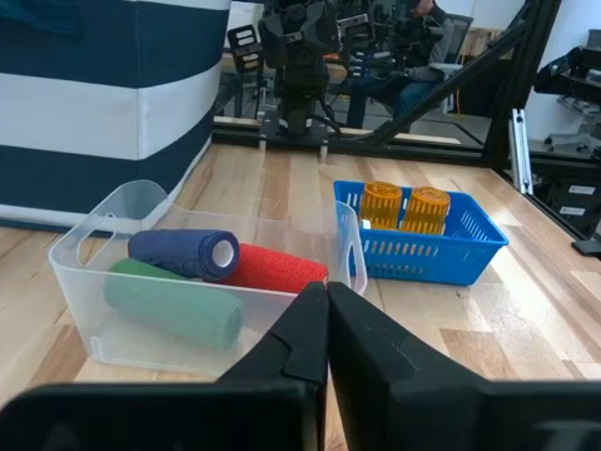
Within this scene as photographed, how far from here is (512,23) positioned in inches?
25.34

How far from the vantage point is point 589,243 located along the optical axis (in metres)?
0.488

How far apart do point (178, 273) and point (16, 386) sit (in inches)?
4.75

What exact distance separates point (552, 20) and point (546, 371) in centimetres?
55.9

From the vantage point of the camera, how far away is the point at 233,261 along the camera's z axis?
31.0 cm

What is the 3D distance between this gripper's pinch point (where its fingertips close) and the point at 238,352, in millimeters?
164

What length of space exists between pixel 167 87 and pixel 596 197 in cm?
77.6

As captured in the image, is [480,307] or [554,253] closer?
[480,307]

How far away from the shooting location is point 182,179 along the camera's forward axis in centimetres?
51.8

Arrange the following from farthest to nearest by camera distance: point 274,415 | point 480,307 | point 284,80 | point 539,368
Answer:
point 284,80 > point 480,307 > point 539,368 > point 274,415

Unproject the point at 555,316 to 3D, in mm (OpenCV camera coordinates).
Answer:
(231, 82, 368)

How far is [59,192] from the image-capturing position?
38.7 centimetres

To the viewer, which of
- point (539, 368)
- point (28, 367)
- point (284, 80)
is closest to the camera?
point (28, 367)

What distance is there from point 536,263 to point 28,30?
0.531 m

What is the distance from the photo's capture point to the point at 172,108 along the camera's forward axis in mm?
396

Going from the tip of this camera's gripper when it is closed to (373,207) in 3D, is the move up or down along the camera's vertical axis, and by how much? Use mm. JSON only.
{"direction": "up", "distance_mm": 38}

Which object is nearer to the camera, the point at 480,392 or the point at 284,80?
the point at 480,392

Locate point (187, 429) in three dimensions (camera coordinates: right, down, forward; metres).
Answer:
(-0.010, 0.018, 0.035)

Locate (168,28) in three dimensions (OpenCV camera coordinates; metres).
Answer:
(-0.113, -0.168, 0.343)

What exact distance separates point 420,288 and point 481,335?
0.226 ft

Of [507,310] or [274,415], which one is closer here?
[274,415]

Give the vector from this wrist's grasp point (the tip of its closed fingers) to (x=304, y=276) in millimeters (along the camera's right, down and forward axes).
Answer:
(-5, 20, 215)

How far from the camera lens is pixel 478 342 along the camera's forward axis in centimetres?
32.8

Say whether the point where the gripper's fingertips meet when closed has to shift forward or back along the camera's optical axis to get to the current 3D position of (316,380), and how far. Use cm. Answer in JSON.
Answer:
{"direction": "back", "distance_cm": 5.1}

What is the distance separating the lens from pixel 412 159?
736 millimetres

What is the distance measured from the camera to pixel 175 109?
40.4cm

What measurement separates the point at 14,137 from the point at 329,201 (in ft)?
1.166
